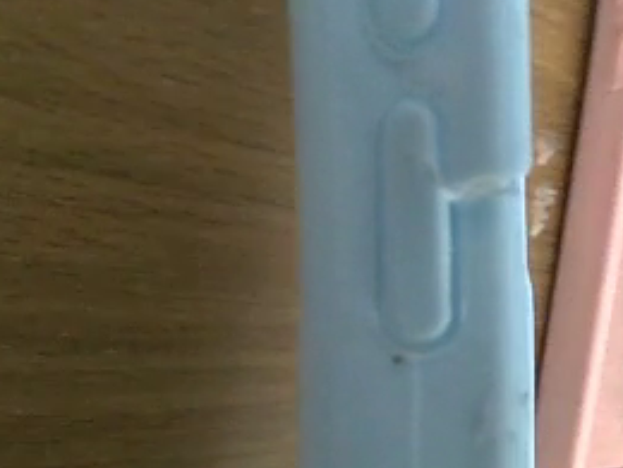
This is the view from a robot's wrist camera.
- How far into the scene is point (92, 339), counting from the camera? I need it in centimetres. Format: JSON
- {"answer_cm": 11.0}
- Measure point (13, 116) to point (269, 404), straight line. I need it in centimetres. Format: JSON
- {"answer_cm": 5.1}
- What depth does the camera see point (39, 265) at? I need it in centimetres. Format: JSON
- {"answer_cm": 10.6}
